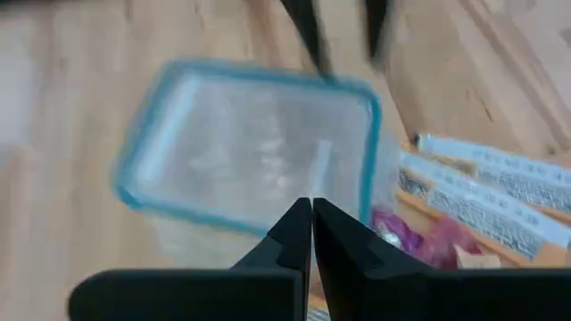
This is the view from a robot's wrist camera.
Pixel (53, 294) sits 214mm from the camera.
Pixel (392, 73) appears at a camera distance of 269mm.
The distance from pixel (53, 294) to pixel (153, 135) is 142mm.
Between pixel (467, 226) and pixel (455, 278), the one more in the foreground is pixel (455, 278).
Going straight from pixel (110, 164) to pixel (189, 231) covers 99mm.
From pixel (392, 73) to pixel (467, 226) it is 147mm.
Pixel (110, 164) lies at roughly 251mm from the camera.
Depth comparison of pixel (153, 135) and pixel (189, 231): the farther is pixel (153, 135).
